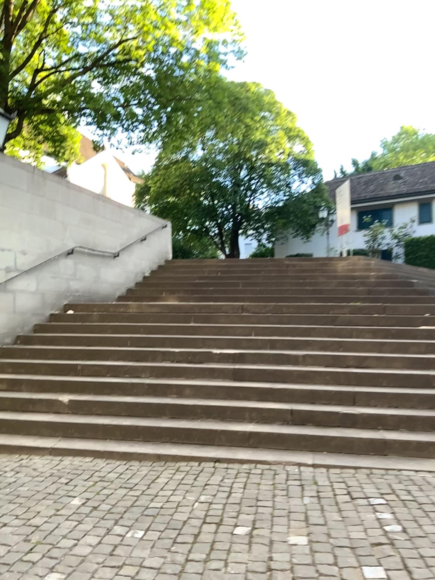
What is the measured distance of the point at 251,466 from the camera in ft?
13.2

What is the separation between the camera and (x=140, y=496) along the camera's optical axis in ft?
11.3

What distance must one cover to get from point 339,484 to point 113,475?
69.6 inches

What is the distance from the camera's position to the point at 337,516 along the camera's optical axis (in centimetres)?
306

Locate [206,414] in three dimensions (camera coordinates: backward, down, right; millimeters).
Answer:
(-4805, 1305, -104)

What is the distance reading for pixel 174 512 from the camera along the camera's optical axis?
3.18 meters

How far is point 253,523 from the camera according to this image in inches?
118

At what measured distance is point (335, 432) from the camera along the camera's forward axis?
14.2 feet

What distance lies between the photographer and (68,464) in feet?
13.6

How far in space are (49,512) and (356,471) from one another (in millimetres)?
2317

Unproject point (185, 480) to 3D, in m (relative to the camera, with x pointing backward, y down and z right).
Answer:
(-3.73, 1.52, -0.24)

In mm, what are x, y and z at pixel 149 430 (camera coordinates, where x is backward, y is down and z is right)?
(-4754, 1448, -661)

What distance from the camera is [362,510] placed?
3.15 metres

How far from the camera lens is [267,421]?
4.62m
